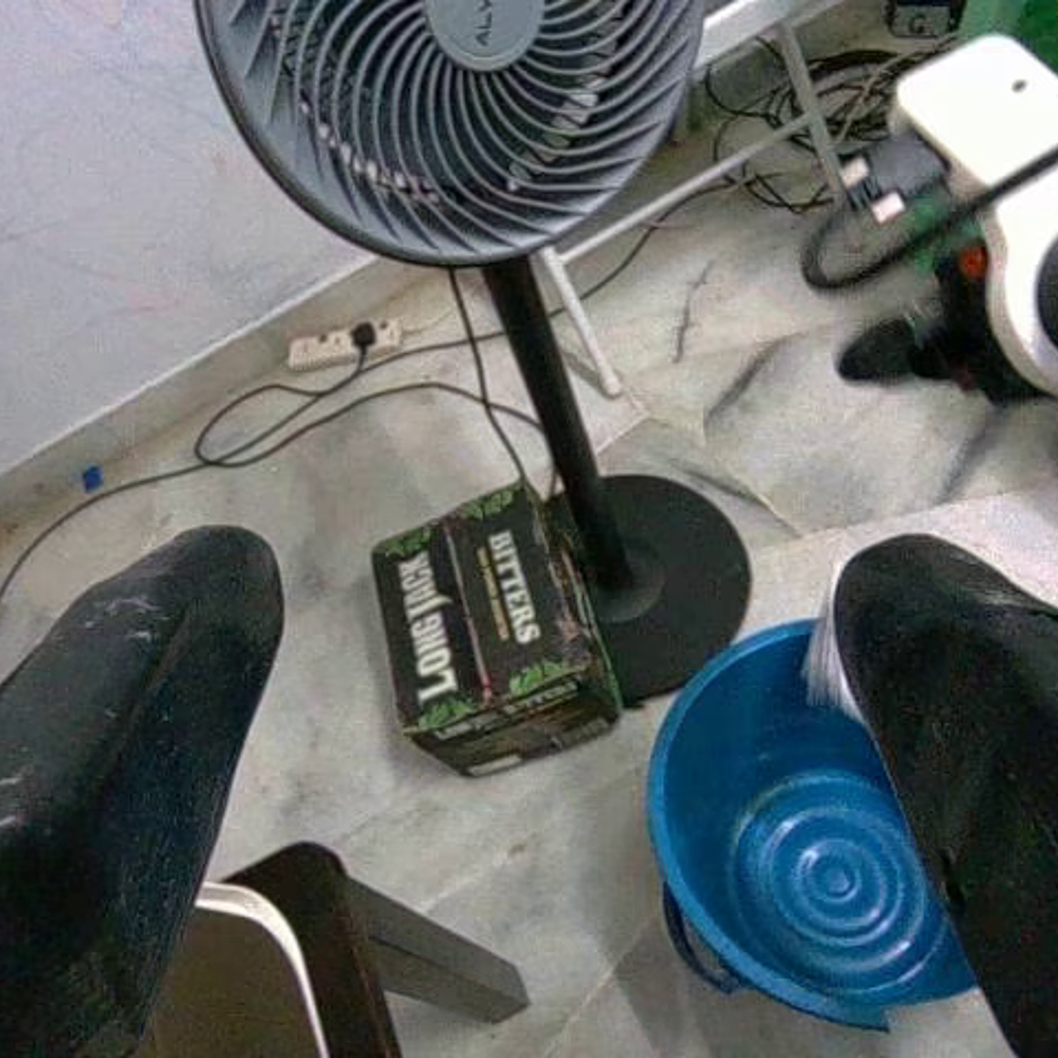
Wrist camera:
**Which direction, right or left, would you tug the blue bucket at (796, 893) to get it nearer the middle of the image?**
left

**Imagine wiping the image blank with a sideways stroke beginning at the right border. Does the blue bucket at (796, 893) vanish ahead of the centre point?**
yes

